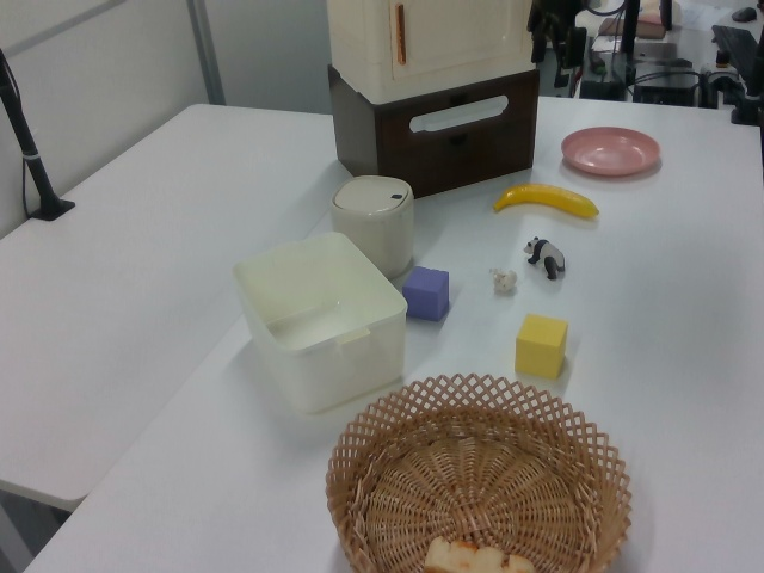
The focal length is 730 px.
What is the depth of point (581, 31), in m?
1.110
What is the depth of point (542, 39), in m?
1.230
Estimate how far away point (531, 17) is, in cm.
121.9
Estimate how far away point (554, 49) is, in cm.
115.5
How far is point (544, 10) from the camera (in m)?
1.126
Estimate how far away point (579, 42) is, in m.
1.119
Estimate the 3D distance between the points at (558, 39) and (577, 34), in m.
0.044
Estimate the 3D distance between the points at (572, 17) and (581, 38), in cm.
3.8
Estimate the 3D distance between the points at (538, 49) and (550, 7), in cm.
12.6
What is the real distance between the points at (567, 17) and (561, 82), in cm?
10.2
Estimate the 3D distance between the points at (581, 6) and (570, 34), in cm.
5.3
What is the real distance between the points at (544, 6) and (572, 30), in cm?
5.9
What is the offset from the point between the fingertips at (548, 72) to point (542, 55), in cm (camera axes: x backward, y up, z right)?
-2.5, 3.6, -0.4
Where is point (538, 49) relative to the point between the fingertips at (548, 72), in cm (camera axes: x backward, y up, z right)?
-1.5, 4.3, -1.3
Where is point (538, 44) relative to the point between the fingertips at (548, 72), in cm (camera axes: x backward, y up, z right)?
-0.9, 4.9, -1.4
